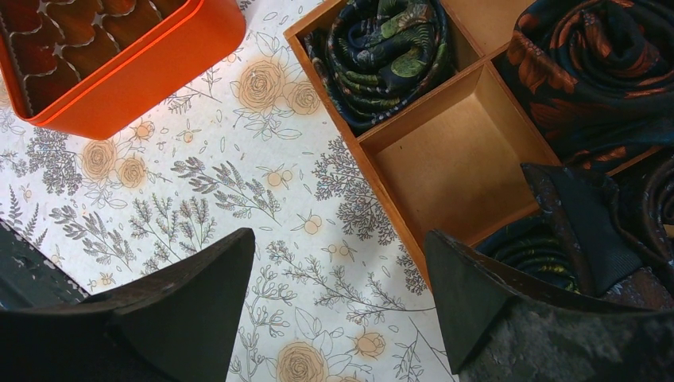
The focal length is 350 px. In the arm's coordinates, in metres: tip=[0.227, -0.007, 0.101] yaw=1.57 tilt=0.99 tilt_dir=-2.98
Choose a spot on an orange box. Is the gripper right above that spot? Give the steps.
Orange box: pixel (197, 35)
Going straight down, the gripper lands at: (375, 233)
Offset right in the image: about -0.123 m
Offset up in the image: about 0.147 m
Image right, in the arm's axes = (cos(yaw), sin(yaw)) = (cos(1.57), sin(1.57)) = (0.001, 1.000)
Image up, in the arm's axes = (-sin(yaw), cos(yaw)) = (-1.000, 0.001)
Move = offset right * image right + offset up * image up = -0.123 * (0.001, 1.000) + 0.147 * (-1.000, 0.001) = (-0.147, -0.123) m
Goal = tip + move = (0.227, -0.007) + (-0.147, -0.123) = (0.080, -0.130) m
Length of the move = sqrt((-0.147)^2 + (-0.123)^2) = 0.192 m
Lined up (within 0.02 m)? 0.192 >= 0.02, so no
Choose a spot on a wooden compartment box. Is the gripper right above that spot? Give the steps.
Wooden compartment box: pixel (441, 155)
Going straight down, the gripper lands at: (375, 233)
Offset right in the image: about 0.048 m
Offset up in the image: about 0.053 m
Image right, in the arm's axes = (cos(yaw), sin(yaw)) = (cos(1.57), sin(1.57)) = (0.001, 1.000)
Image up, in the arm's axes = (-sin(yaw), cos(yaw)) = (-1.000, 0.001)
Move = offset right * image right + offset up * image up = 0.048 * (0.001, 1.000) + 0.053 * (-1.000, 0.001) = (-0.053, 0.048) m
Goal = tip + move = (0.227, -0.007) + (-0.053, 0.048) = (0.174, 0.041) m
Length of the move = sqrt((-0.053)^2 + 0.048^2) = 0.072 m
Lined up (within 0.02 m)? 0.072 >= 0.02, so no
